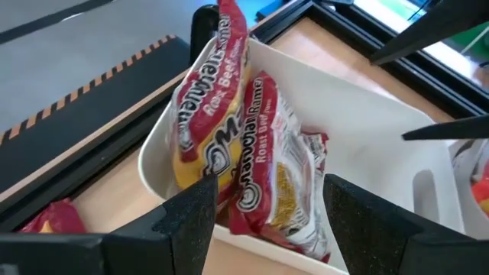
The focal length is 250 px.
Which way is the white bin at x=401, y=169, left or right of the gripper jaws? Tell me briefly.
Going by the photo, right.
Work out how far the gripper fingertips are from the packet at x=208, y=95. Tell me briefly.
Roughly 5.0 cm.
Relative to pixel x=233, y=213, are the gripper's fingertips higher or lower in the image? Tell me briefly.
In the image, the gripper's fingertips appear higher than pixel x=233, y=213.
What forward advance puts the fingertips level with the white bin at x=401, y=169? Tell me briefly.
It's 10.4 cm.
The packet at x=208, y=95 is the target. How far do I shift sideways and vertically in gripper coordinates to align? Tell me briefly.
Move 2.9 cm left and 3.5 cm up.
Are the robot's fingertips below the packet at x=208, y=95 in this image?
Yes.
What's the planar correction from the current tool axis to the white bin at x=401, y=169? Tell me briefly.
Go 13.0 cm right and 4.6 cm down.
